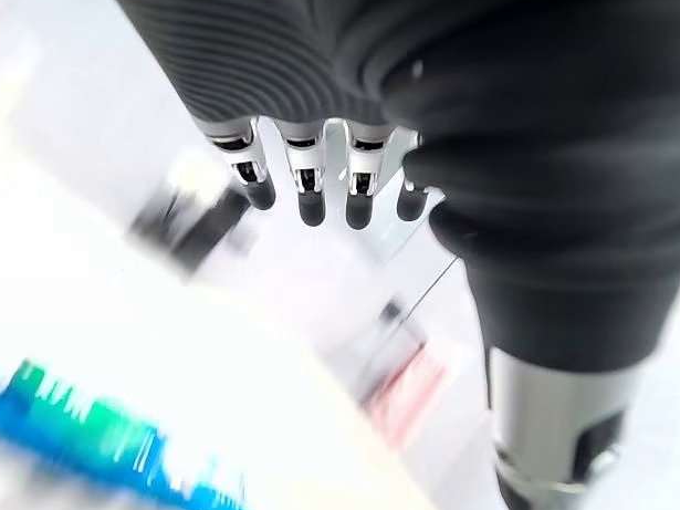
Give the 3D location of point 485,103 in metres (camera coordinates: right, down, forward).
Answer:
(0.021, -0.022, 0.050)

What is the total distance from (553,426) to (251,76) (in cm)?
10.1

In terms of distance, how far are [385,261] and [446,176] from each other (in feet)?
2.771

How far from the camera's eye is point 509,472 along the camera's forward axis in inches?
3.67

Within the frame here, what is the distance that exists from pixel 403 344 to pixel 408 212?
2.954 ft

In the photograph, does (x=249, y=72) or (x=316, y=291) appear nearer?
(x=249, y=72)

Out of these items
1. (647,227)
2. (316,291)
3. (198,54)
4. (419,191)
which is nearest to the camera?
(647,227)

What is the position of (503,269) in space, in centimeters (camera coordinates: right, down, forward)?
(2.9, 0.3, 6.1)

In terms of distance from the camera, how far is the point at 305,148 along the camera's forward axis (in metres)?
0.145

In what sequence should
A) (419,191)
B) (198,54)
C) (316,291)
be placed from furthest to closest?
(316,291), (419,191), (198,54)

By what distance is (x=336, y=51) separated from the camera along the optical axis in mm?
65

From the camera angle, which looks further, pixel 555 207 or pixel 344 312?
pixel 344 312

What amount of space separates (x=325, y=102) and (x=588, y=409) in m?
0.089

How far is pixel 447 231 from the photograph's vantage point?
0.072m

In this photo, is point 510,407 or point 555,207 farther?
point 510,407

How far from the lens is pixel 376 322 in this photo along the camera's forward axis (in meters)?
0.967

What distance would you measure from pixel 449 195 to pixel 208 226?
1.949ft

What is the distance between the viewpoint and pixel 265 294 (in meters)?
0.761

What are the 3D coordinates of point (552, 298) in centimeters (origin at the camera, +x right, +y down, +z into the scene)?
(3.6, 0.7, 5.8)

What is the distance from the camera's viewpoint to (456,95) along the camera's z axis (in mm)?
53

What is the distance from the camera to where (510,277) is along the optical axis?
2.40 inches

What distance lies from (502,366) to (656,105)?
0.052 m

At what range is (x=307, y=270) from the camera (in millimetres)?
796
